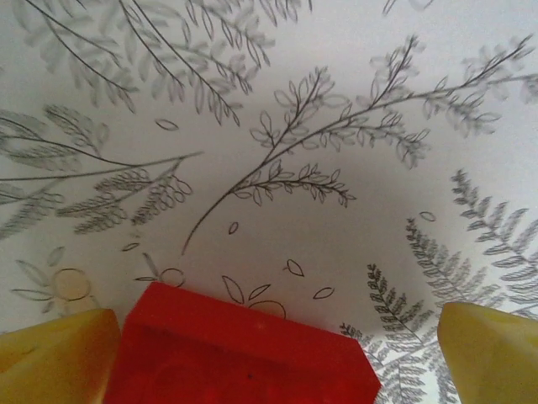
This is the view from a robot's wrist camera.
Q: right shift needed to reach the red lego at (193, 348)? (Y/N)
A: N
